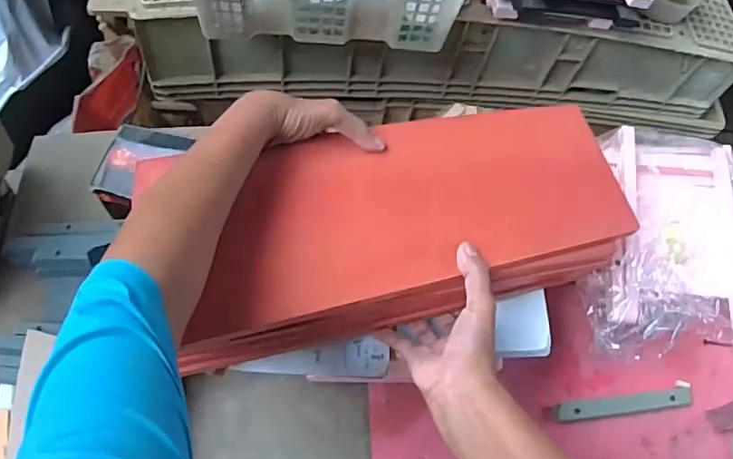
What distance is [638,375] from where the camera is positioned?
1.925 feet

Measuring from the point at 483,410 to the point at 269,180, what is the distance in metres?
0.236

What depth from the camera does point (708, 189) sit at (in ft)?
2.055

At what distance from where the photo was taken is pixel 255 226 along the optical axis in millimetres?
418

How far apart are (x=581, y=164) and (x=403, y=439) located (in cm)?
33.9

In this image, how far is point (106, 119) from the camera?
1046mm

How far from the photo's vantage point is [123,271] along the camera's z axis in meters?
0.287

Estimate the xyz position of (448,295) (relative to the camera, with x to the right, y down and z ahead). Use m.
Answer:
(0.064, 0.052, 0.434)

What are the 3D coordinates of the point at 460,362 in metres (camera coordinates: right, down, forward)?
(0.065, 0.095, 0.385)

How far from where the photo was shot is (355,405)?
589 millimetres

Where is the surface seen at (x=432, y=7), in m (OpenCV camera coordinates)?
(0.062, -0.247, 0.587)

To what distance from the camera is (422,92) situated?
87.0cm

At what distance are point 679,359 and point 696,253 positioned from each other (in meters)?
0.135

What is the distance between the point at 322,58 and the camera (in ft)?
2.610

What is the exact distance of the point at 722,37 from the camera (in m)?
0.748
